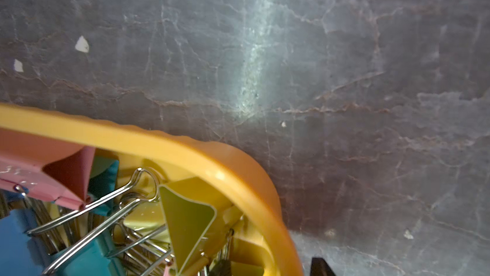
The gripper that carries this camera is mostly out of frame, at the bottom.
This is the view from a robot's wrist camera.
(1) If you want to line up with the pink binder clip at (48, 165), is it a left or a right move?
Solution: left
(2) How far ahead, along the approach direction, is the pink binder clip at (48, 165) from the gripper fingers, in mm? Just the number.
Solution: 14
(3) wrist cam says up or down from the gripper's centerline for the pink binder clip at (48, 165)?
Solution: up
